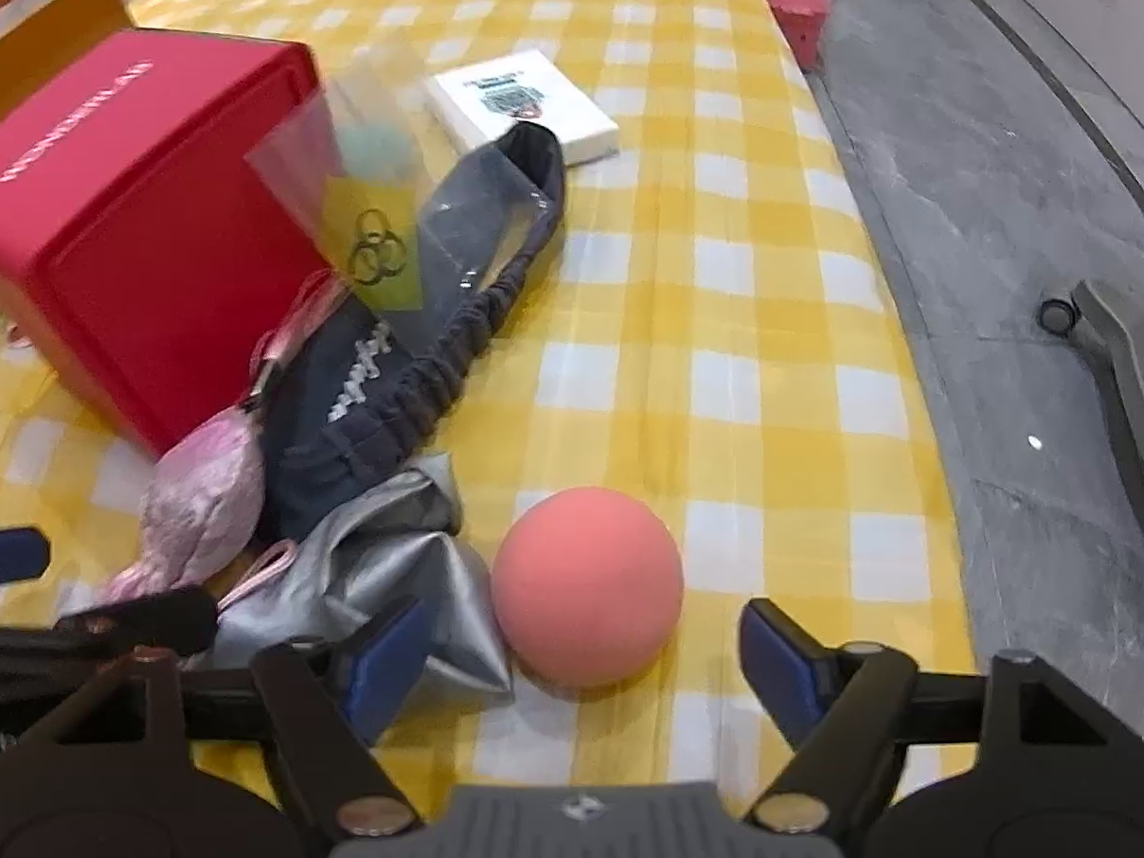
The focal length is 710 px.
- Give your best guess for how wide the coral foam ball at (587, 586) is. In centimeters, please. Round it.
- Maybe 5 centimeters.
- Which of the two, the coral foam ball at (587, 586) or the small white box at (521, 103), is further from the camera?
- The small white box sits farther back.
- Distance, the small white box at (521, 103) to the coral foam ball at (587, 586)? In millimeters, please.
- Approximately 262 millimeters.
